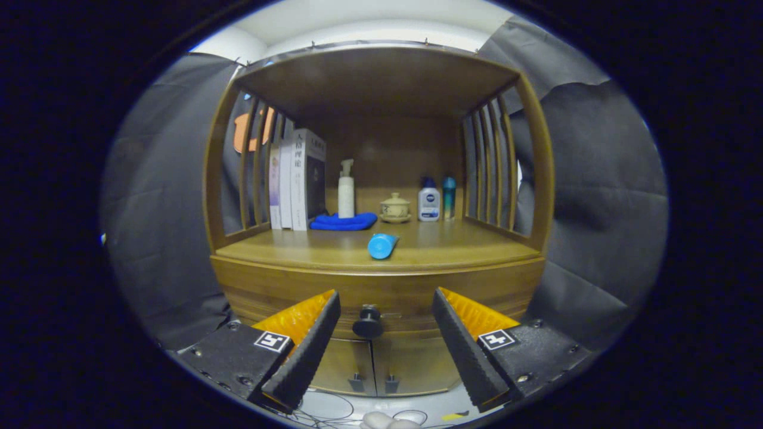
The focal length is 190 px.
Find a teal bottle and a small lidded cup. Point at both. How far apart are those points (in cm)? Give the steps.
Teal bottle: at (448, 197), depth ≈ 61.5 cm
Small lidded cup: at (394, 208), depth ≈ 59.9 cm
Offset across the image ≈ 18.7 cm
Depth offset = 61.5 - 59.9 = 1.6 cm
Distance = √(offset across the image² + depth offset²) = √(18.7² + 1.6²) = 18.8 cm
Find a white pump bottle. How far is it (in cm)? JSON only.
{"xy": [346, 189], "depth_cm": 55.6}
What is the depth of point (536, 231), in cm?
25.6
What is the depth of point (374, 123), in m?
0.564
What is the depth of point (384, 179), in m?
0.650
